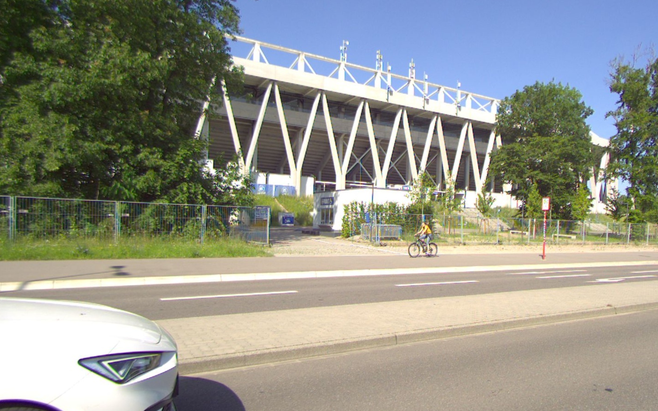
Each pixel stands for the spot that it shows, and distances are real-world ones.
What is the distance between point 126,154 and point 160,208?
277 cm

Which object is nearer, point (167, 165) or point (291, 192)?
point (167, 165)

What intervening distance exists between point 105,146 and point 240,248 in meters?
9.38

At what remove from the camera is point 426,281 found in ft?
41.4

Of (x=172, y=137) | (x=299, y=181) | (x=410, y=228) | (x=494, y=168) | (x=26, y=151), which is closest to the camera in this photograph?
(x=26, y=151)

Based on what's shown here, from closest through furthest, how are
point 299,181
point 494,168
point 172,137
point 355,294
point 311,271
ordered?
point 355,294
point 311,271
point 172,137
point 494,168
point 299,181

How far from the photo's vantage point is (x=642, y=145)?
51.4 m

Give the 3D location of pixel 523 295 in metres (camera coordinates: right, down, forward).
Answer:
(4.01, 1.78, 8.97)

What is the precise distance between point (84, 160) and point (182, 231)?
5.20 meters

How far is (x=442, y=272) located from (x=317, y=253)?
618 centimetres

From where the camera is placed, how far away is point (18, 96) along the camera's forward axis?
21322mm

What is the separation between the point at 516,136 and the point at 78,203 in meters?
57.4

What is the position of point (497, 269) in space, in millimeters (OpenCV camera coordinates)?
(6429, 2353, 16693)

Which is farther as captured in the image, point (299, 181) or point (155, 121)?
point (299, 181)

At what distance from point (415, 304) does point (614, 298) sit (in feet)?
14.0

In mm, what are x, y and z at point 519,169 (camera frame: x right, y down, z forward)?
(22827, -4138, 52813)

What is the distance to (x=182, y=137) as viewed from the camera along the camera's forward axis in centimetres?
2403

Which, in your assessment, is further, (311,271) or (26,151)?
(26,151)

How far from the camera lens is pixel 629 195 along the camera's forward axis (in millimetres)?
47889

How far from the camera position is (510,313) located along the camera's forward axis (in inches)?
278

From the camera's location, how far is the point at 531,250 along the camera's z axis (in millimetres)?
25599

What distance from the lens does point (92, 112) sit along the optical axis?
21410 mm

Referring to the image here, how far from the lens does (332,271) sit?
588 inches
